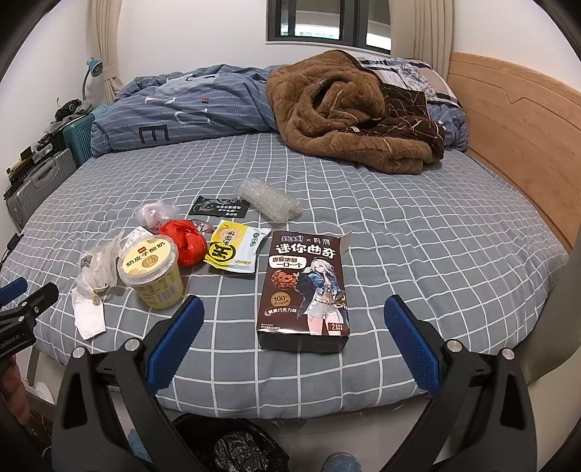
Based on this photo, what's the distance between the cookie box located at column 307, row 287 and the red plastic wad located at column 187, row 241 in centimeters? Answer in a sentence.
They're about 18.6 cm apart.

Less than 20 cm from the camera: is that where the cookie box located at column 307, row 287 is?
no

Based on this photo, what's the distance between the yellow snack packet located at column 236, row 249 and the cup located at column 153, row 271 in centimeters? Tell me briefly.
Somewhere around 13.6 cm.

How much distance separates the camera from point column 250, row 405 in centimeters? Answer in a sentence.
I'd estimate 19.3 cm.

